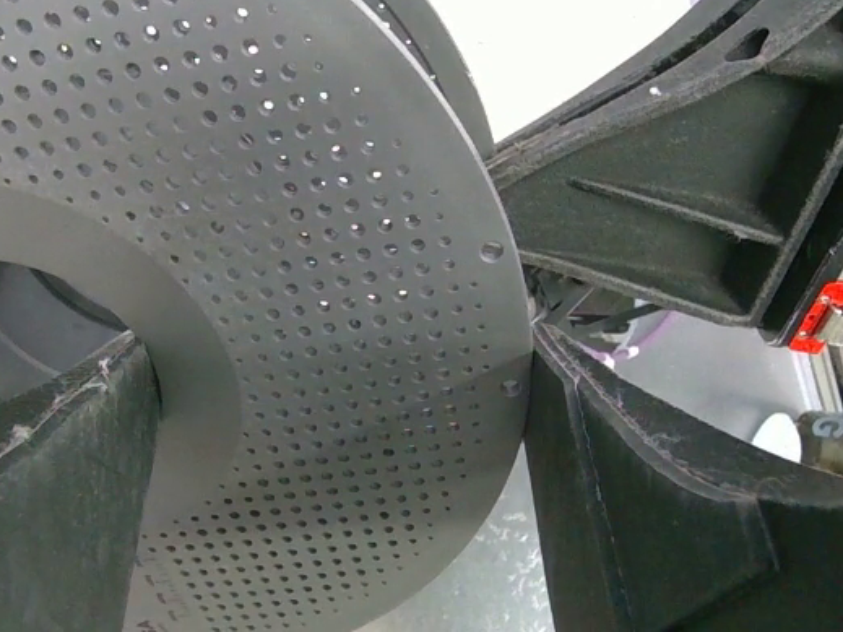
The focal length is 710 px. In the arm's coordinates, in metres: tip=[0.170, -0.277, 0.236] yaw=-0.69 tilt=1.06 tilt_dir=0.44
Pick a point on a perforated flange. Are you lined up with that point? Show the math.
Perforated flange: at (33, 67)
Going straight down, the gripper lands at: (347, 339)
Gap right in the image ~ -0.063 m
Gap up in the image ~ 0.044 m
Image right, in the arm's axes = (cos(yaw), sin(yaw)) = (cos(-0.69), sin(-0.69)) = (0.771, -0.637)
Image up, in the arm's axes = (-sin(yaw), cos(yaw)) = (0.637, 0.771)
Move = gap right * image right + gap up * image up = -0.063 * (0.771, -0.637) + 0.044 * (0.637, 0.771) = (-0.021, 0.074) m
Target = tip + move = (0.170, -0.277) + (-0.021, 0.074) = (0.149, -0.203) m
Length of the move = sqrt((-0.021)**2 + 0.074**2) = 0.077 m
Lined up (within 0.02 m)? 0.077 >= 0.02, so no
